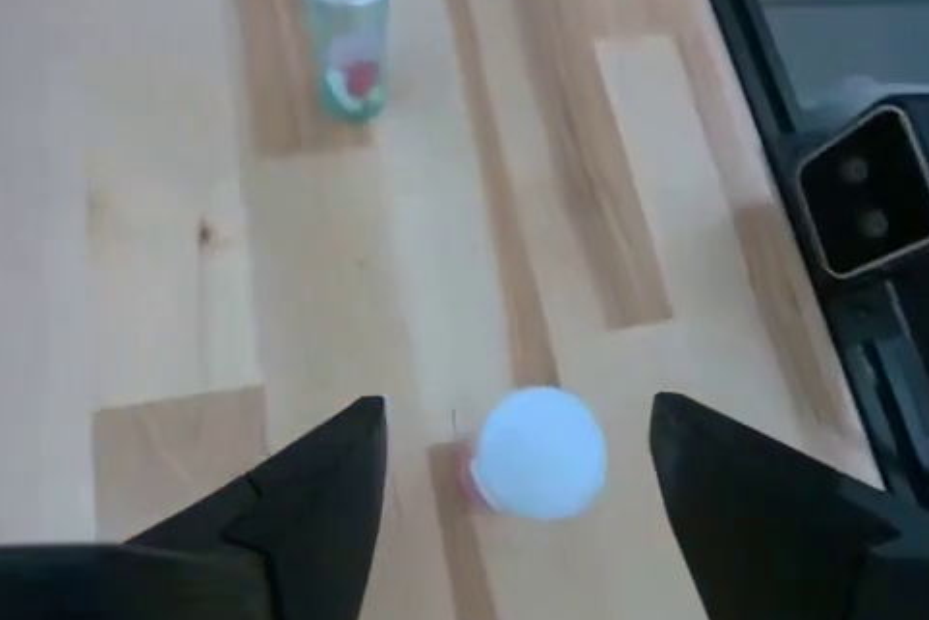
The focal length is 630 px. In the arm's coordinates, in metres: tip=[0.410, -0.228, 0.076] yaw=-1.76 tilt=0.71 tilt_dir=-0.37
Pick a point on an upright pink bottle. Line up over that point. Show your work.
Upright pink bottle: at (537, 452)
Going straight down, the gripper lands at: (501, 438)
Error right in the picture: about 0.008 m
Error up in the picture: about -0.003 m
Picture right, in the arm's axes = (cos(yaw), sin(yaw)) = (cos(-1.76), sin(-1.76)) = (-0.188, -0.982)
Picture up, in the arm's axes = (-sin(yaw), cos(yaw)) = (0.982, -0.188)
Move = error right * picture right + error up * picture up = 0.008 * (-0.188, -0.982) + (-0.003) * (0.982, -0.188) = (-0.004, -0.007) m
New position = tip + move = (0.410, -0.228) + (-0.004, -0.007) = (0.406, -0.235) m
Length of the move = sqrt((-0.004)^2 + (-0.007)^2) = 0.008 m
Lined up before moving (within 0.02 m)? 0.008 < 0.02, so yes
